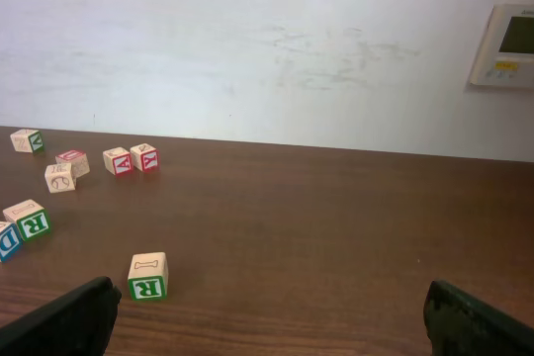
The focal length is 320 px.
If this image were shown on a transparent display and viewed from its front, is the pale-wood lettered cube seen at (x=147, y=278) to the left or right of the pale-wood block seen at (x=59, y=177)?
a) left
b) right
b
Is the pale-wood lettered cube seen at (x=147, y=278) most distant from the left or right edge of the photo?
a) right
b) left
a
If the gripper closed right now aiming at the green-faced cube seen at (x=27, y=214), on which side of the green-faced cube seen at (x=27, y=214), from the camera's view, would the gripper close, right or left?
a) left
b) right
b
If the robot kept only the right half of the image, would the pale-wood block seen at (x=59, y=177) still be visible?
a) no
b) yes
a
